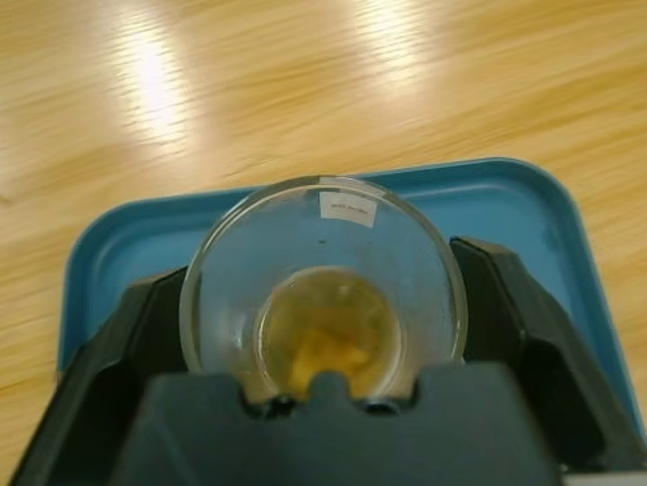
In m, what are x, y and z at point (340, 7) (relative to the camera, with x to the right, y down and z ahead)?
(0.010, -0.141, 0.257)

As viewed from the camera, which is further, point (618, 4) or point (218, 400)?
point (618, 4)

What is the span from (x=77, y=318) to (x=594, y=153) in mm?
266

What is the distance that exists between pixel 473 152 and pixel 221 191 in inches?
5.12

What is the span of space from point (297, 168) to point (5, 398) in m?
0.18

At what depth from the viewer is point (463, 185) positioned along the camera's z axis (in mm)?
199

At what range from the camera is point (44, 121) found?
23.6cm

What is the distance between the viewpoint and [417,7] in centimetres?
25.3

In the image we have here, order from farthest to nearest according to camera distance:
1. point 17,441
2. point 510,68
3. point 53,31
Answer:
point 53,31, point 510,68, point 17,441

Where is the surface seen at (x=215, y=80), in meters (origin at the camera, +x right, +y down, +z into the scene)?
(-0.063, -0.093, 0.241)

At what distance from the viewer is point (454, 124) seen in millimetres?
220

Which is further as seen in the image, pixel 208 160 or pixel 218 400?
pixel 208 160

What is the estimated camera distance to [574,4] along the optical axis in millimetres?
248

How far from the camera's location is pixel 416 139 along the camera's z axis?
218mm

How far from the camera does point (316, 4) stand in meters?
0.26

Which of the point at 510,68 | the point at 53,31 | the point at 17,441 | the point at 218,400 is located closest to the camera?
the point at 218,400

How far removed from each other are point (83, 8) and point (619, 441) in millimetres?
342

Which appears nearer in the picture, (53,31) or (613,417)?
(613,417)

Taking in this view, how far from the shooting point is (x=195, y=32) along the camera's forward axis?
0.26 meters

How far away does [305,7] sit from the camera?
0.26 metres

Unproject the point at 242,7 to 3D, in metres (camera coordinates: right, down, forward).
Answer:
(-0.050, -0.144, 0.262)

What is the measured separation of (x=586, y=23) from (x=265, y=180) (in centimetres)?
20.7

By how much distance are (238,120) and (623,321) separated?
0.21 metres
